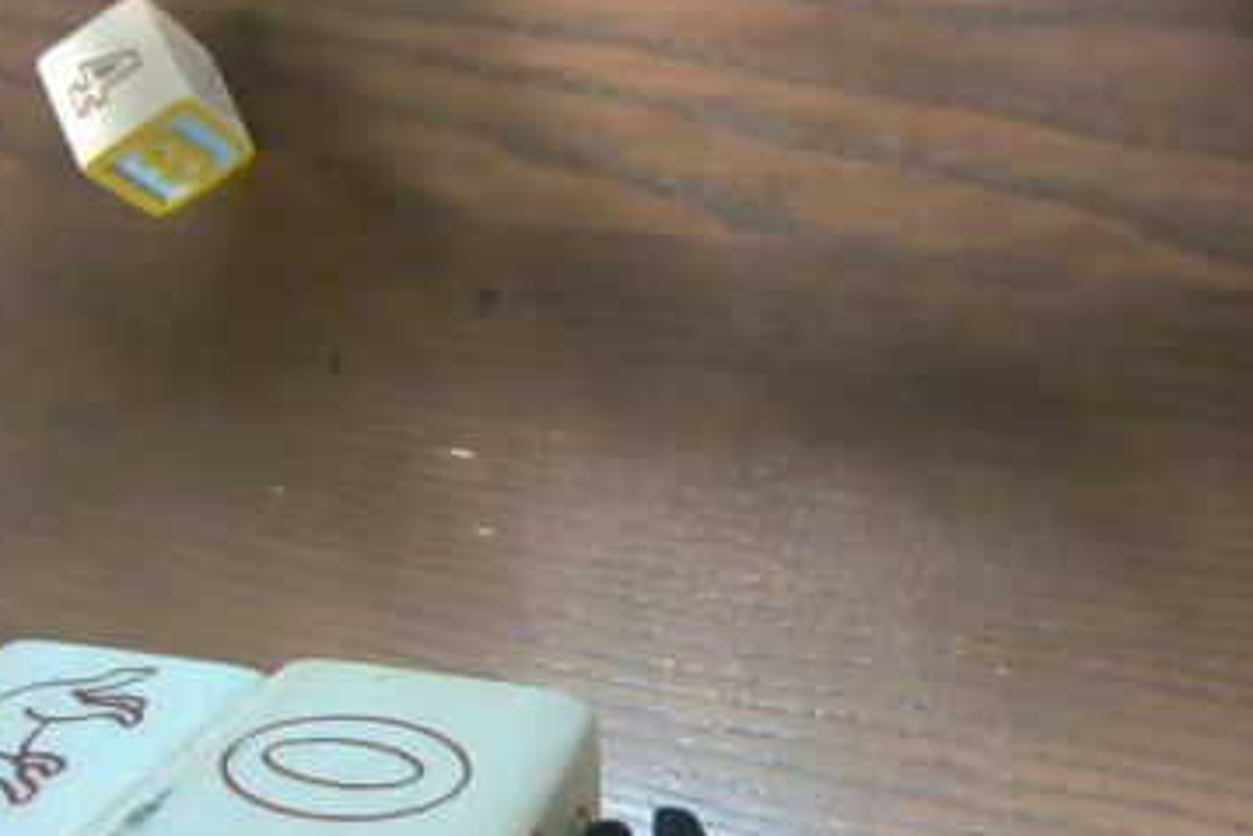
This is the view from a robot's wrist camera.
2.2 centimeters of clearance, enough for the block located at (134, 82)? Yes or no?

No

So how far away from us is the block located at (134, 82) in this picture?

~24.1 centimeters

